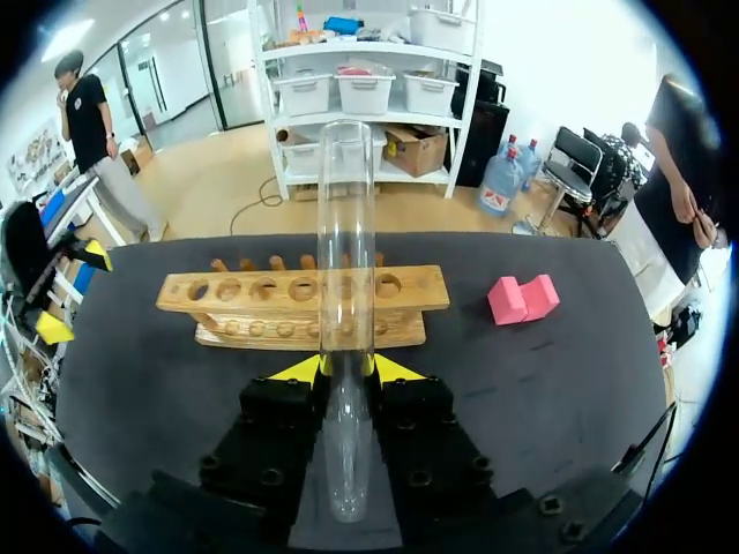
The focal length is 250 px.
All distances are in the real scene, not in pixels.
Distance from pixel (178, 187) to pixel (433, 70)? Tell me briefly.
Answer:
Best guess: 245.0 centimeters.
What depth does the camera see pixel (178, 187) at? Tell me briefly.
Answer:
Looks like 185.8 centimeters.
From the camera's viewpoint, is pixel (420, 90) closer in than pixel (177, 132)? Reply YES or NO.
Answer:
YES
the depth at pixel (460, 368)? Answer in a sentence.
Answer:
The depth is 21.4 centimeters.
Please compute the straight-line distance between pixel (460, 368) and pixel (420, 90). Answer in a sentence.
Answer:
That's roughly 134.2 centimeters.
